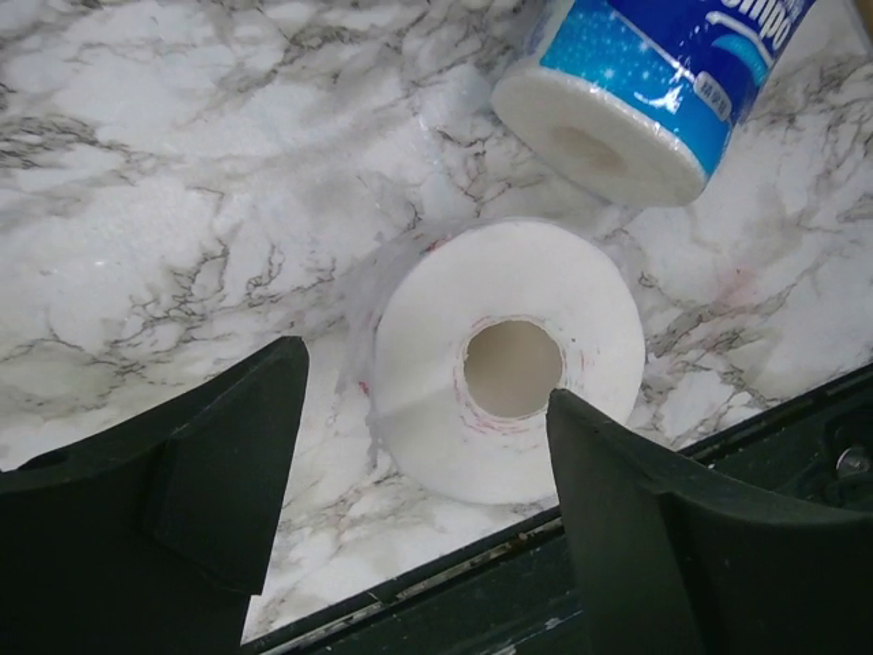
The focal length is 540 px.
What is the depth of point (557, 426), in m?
0.137
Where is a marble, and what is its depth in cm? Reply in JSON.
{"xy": [208, 157], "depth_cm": 26.6}
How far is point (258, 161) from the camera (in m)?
0.272
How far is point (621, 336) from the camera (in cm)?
20.8
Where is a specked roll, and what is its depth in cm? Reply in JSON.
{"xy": [629, 94], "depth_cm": 20.4}
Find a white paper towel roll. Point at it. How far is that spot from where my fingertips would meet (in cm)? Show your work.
Where the fingertips would meet: at (417, 401), depth ≈ 14.9 cm
White paper towel roll: at (516, 310), depth ≈ 19.6 cm
Forward = object depth - fingertip depth = 19.6 - 14.9 = 4.7 cm
Right of the fingertips ≈ 3.4 cm
Down from the fingertips ≈ -2.7 cm
Total distance = √(forward² + right² + down²) = √(4.7² + 3.4² + (-2.7)²) = 6.4 cm
